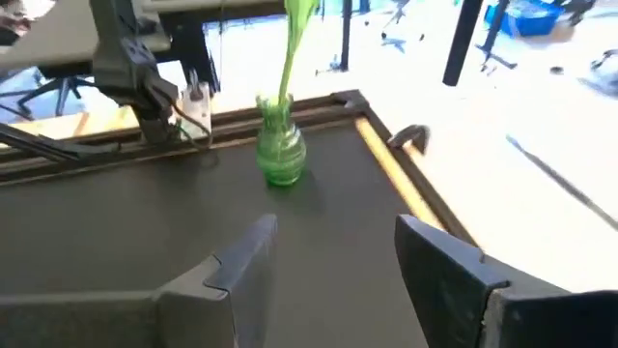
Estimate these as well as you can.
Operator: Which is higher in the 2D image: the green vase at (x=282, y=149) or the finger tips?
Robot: the green vase at (x=282, y=149)
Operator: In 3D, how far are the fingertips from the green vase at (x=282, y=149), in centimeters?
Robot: about 33.0 cm
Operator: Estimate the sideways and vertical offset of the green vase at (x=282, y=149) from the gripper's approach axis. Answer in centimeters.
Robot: 5.4 cm left / 6.5 cm down
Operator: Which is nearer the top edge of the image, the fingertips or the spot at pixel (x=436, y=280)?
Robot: the fingertips
